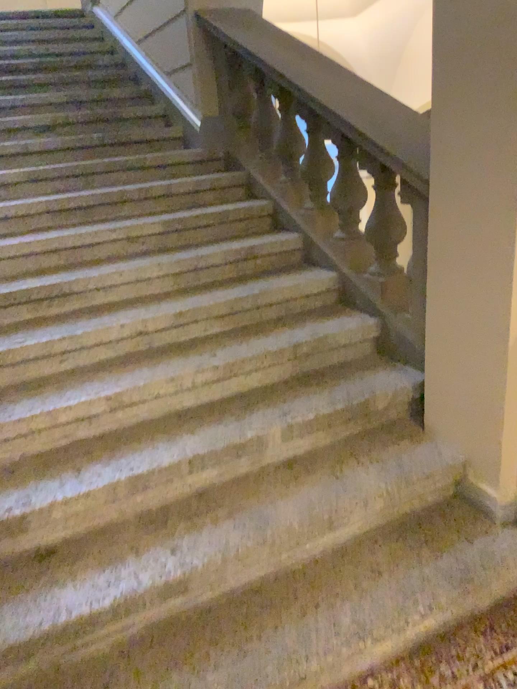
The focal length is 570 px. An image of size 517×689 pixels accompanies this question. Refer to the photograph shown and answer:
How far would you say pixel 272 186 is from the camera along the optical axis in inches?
130

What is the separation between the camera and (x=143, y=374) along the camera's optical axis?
2.24m

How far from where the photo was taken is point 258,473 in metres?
2.07

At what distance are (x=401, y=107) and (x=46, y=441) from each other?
1.99 metres

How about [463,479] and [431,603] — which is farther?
[463,479]

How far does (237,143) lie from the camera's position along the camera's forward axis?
142 inches

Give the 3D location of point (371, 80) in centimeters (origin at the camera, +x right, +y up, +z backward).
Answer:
(55, 123, -276)

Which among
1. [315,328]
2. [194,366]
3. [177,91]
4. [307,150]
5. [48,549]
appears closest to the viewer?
[48,549]

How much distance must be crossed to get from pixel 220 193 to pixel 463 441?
207 centimetres

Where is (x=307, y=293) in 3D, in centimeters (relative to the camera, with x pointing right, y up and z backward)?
(24, 21, -274)

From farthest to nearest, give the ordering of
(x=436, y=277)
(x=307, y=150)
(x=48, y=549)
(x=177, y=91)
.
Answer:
(x=177, y=91) > (x=307, y=150) > (x=436, y=277) > (x=48, y=549)

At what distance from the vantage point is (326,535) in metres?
1.80

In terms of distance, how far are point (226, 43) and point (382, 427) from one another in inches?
95.5

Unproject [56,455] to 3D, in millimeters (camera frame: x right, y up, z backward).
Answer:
(-712, -418, -2035)

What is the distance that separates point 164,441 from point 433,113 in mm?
1425

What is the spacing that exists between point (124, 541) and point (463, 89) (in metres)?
1.70

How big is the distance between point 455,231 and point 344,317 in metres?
0.90

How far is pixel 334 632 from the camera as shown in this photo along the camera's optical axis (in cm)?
158

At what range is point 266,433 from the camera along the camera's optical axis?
206 cm

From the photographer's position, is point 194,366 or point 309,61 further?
point 309,61

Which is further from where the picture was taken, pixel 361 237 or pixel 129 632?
pixel 361 237

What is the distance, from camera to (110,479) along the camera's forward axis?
73.3 inches

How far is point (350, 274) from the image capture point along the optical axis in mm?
2746
